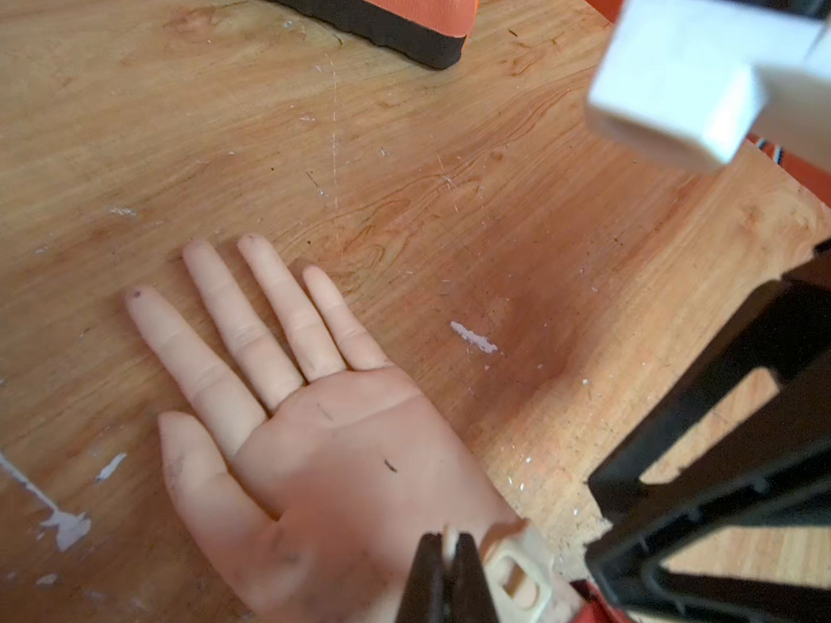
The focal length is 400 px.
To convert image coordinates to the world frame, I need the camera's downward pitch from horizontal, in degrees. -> about 59°
